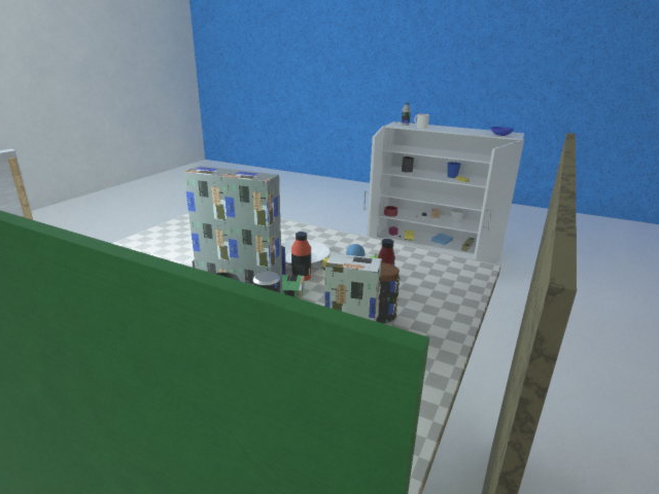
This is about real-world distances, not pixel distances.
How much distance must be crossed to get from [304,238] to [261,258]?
0.194m

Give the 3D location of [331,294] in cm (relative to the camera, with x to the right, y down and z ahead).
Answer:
(0.4, 9.6, 86.7)

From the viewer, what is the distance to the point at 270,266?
0.917 m

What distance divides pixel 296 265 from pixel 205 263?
0.768ft

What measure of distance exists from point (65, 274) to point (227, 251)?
0.423 m

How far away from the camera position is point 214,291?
0.412 metres

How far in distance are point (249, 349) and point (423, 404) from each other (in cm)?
43.1

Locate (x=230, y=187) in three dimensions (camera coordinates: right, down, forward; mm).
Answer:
(-198, -118, 874)

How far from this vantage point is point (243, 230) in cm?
90.3

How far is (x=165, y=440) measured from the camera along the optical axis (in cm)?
56.0

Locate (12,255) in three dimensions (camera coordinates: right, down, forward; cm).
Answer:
(-40.7, 1.1, 57.1)

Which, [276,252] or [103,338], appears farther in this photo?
[276,252]

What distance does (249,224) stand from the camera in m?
0.894

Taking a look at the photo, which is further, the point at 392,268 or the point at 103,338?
the point at 392,268

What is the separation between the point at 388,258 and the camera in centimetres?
103.7

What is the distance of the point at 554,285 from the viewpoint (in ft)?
1.104

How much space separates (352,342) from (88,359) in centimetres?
40.9

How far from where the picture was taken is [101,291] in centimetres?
50.4

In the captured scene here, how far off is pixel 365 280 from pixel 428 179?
7.060ft

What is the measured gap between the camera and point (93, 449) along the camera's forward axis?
2.214 ft
